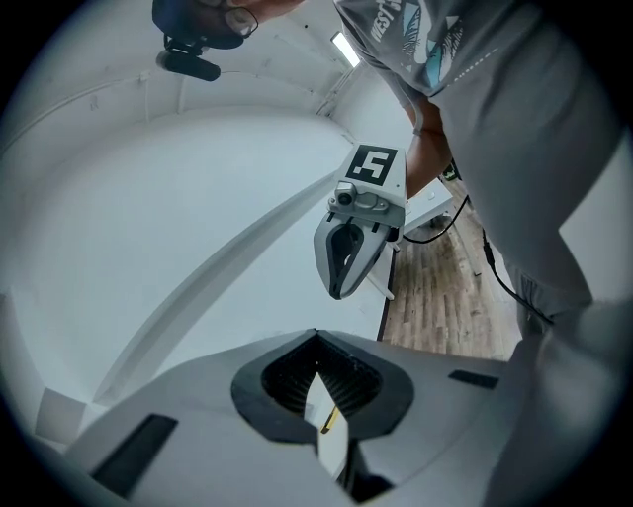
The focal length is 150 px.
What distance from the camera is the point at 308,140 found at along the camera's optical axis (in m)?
1.780

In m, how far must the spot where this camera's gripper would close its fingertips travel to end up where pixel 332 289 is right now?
0.059

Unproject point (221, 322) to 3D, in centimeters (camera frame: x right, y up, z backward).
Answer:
(-49.3, -35.1, -65.5)

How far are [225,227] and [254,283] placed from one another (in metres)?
0.362

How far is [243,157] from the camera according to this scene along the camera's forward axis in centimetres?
100.6

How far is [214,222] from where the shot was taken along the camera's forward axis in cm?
69.5

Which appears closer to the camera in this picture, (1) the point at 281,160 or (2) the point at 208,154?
(2) the point at 208,154

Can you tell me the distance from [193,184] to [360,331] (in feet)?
5.168

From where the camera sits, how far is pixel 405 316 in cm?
119.6

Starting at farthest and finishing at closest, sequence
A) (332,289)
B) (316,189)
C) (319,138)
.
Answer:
(319,138) > (316,189) > (332,289)

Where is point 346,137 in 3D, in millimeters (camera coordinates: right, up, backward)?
(716, 2810, -3011)

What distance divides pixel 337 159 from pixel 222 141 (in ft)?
5.068

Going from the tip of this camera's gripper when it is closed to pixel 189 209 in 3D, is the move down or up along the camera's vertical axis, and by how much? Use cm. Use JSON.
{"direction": "up", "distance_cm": 29.4}

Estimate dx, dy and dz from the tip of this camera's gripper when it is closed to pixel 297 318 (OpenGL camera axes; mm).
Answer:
(-131, -349, -780)

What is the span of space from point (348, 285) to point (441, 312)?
50.91 inches

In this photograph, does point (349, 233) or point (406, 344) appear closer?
point (349, 233)

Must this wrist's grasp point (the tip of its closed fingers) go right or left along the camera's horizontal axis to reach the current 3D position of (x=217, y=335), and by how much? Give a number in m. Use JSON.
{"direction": "left", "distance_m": 0.510}

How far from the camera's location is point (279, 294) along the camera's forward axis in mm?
895

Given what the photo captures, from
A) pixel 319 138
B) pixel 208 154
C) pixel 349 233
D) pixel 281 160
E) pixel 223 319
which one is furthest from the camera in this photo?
pixel 319 138

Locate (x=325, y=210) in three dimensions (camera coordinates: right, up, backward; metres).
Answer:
(0.094, 0.452, -1.501)

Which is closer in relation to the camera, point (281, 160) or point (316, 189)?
point (281, 160)

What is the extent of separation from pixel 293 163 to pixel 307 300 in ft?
4.092

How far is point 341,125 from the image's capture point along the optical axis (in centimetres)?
325.8

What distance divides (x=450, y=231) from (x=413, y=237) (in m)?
0.557

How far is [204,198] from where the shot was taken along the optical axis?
0.711 m

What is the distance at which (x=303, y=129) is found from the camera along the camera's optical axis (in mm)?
1904

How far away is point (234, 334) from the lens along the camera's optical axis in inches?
26.29
